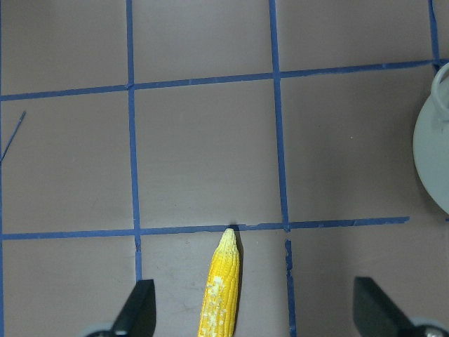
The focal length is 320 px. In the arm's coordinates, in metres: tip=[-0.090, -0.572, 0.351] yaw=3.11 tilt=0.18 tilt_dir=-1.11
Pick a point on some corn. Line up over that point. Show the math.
Corn: pixel (217, 319)
Spot straight below the gripper: (254, 218)
Offset right in the image ~ -0.056 m
Offset up in the image ~ -0.140 m
Image right, in the arm's axes = (cos(yaw), sin(yaw)) = (cos(3.11), sin(3.11)) = (-1.000, 0.032)
Image up, in the arm's axes = (-sin(yaw), cos(yaw)) = (-0.032, -1.000)
Move = offset right * image right + offset up * image up = -0.056 * (-1.000, 0.032) + (-0.140) * (-0.032, -1.000) = (0.060, 0.138) m
Target = tip + move = (-0.090, -0.572) + (0.060, 0.138) = (-0.030, -0.434) m
Distance to move = sqrt(0.060**2 + 0.138**2) = 0.150 m
Lined up to begin with (within 0.02 m)? 0.150 >= 0.02, so no
